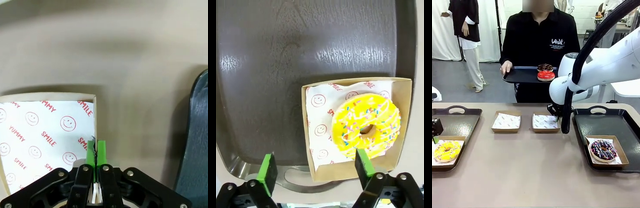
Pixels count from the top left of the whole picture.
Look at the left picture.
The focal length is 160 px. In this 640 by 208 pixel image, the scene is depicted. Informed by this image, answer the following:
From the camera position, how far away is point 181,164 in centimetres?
14.6

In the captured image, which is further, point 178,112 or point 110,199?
point 178,112

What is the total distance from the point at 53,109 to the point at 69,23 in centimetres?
9.4

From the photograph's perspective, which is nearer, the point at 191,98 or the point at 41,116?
the point at 191,98

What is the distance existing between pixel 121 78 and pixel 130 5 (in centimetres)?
8.0

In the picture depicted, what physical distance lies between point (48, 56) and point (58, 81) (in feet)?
0.097

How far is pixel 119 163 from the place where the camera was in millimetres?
172

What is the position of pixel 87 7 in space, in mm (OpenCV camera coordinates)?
(-16, -103, 145)

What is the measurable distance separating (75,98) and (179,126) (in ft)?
0.384

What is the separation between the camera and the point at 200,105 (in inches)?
5.90

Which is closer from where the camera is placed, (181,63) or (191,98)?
(191,98)

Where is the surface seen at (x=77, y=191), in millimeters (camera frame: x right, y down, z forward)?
(-14, 48, 76)

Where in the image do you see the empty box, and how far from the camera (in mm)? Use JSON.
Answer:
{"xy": [41, 130], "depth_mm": 167}

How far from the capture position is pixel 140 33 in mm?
147

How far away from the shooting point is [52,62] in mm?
156

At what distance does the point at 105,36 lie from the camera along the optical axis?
0.149 metres

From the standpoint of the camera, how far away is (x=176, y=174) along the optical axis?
0.171 meters

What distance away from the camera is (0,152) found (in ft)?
0.553
